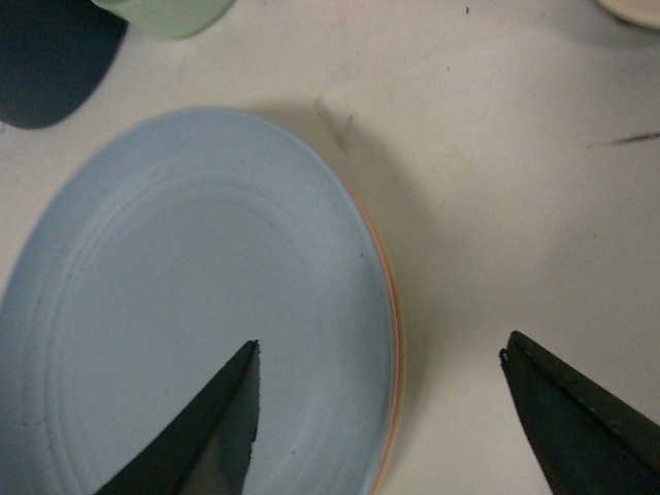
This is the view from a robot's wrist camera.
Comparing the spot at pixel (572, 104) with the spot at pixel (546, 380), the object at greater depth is the spot at pixel (572, 104).
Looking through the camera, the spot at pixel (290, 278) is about 19.2 centimetres away.
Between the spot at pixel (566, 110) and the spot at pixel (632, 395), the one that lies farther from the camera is the spot at pixel (566, 110).
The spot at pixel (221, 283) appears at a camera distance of 21.0 centimetres.
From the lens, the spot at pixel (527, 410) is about 9.2 centimetres away.
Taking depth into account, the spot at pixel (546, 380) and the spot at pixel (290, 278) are 12.6 centimetres apart.
